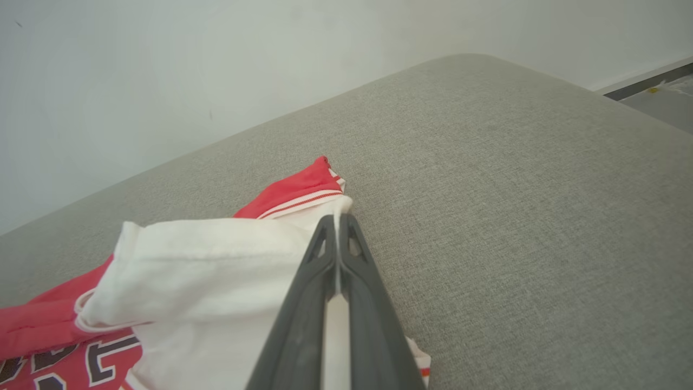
How far is the spot at column 233, row 148 from where the picture was taken? I need it in centimeters. Round it. Return JSON.
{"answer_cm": 35}
Give me the difference in range between the spot at column 75, row 116 and the spot at column 580, row 140, the first being farther. I need it in centimeters. Round it. Return JSON.
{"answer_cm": 28}
What depth does the camera see the spot at column 438, row 299 at? I need it in centimeters. Round it. Return JSON.
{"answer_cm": 15}
dist the spot at column 580, row 140 to the spot at column 233, row 148? I need it in centimeters. Round it. Return JSON.
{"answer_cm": 36}
Is the spot at column 363, row 102 further back in the scene than the spot at column 495, row 177? Return JSON.
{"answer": true}
Please report the distance between the lens and the spot at column 187, row 203. I need it in centimeters. Round it. Return JSON.
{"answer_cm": 27}
